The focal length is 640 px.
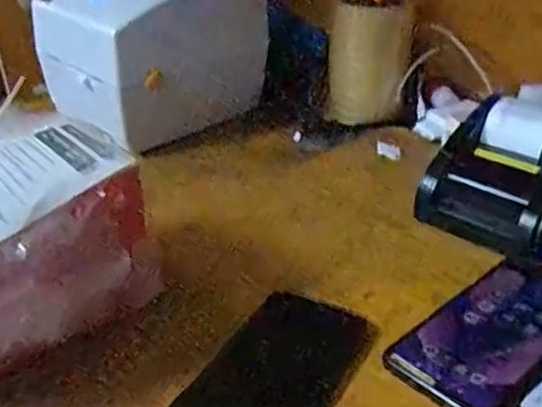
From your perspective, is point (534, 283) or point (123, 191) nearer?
point (123, 191)

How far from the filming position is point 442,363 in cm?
41.4

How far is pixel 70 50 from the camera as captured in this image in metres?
0.69

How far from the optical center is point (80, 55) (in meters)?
0.70

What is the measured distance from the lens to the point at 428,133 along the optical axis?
27.68 inches

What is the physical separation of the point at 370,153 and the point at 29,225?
16.85 inches

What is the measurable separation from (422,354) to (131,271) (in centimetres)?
20.4

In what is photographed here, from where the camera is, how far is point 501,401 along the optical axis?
1.272 feet

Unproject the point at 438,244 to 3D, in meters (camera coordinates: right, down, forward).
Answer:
(0.144, 0.036, 0.551)

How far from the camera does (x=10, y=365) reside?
1.309 ft

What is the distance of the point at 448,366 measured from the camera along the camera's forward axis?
1.350 feet

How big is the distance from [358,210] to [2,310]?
1.086 ft

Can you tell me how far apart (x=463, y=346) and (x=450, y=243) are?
14.4 centimetres

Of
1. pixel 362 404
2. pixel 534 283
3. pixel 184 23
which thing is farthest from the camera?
pixel 184 23

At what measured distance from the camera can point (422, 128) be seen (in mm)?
709

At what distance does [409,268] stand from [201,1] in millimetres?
344

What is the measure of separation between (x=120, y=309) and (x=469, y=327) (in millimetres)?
242

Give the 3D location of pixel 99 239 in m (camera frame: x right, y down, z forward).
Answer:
(-0.110, 0.023, 0.404)

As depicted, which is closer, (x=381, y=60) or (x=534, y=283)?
(x=534, y=283)

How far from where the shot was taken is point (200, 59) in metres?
0.69

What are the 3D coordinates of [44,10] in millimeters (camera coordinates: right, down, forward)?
(-234, -200, 653)

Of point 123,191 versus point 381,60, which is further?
point 381,60

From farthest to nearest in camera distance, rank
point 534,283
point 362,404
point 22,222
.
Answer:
point 534,283 > point 362,404 > point 22,222
